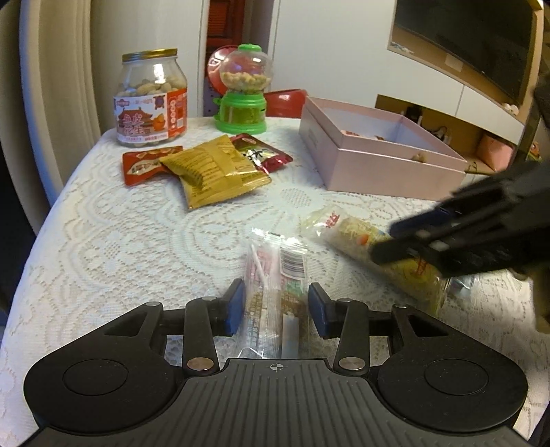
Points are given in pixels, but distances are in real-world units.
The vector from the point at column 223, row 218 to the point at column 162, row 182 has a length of 96mm.
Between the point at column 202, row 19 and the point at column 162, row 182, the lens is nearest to the point at column 162, row 182.
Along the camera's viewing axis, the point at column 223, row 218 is 224mm out.
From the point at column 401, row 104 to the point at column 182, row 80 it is 1371mm.
